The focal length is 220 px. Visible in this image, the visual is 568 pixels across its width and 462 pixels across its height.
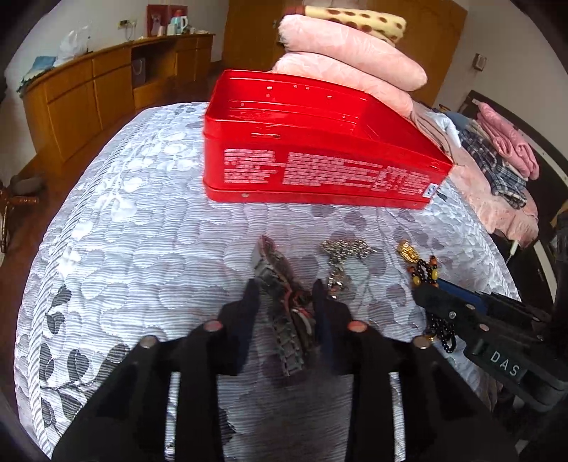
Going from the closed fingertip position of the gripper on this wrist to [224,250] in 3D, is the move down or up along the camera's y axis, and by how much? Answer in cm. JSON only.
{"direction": "up", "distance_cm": 2.4}

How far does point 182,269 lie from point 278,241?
69mm

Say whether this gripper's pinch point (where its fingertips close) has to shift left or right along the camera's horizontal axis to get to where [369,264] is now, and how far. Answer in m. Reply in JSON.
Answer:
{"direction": "right", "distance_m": 0.063}

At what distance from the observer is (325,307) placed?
0.306 feet

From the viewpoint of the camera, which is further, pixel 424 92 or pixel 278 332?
pixel 424 92

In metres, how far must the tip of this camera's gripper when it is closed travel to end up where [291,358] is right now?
0.04

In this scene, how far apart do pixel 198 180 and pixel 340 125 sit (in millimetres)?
279

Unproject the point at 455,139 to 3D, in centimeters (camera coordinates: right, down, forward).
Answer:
(86.1, -47.9, 78.0)

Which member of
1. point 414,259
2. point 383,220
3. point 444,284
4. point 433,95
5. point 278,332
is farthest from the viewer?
point 433,95

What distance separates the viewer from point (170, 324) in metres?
0.10

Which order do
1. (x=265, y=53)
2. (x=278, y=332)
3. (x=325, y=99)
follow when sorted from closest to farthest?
(x=278, y=332) → (x=325, y=99) → (x=265, y=53)

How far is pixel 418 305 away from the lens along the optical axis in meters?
0.14

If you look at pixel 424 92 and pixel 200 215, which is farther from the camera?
pixel 424 92

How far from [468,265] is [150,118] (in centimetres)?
46.2

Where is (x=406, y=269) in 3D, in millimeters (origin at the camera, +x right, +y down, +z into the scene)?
(100, 29, 160)

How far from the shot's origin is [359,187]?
178 millimetres

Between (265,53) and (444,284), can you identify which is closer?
(444,284)

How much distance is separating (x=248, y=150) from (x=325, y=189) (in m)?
0.07

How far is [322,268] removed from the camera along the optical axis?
146mm

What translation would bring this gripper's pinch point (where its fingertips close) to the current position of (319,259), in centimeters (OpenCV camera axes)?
(2.4, -1.6, 2.0)

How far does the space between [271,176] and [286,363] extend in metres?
0.12

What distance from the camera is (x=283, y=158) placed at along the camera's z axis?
0.470ft

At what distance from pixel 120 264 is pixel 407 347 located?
166 mm

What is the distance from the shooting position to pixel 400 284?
14.9 centimetres

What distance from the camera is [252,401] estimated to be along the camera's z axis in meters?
0.09

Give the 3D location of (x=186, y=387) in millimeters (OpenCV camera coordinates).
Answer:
(-29, 45, 48)

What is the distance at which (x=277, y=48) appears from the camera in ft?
8.53
